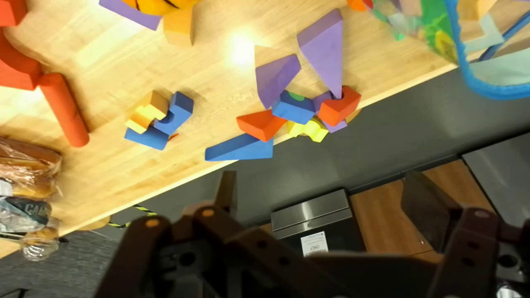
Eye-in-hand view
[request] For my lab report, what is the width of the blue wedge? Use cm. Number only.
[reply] 5.1
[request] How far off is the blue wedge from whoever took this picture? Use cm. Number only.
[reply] 64.0
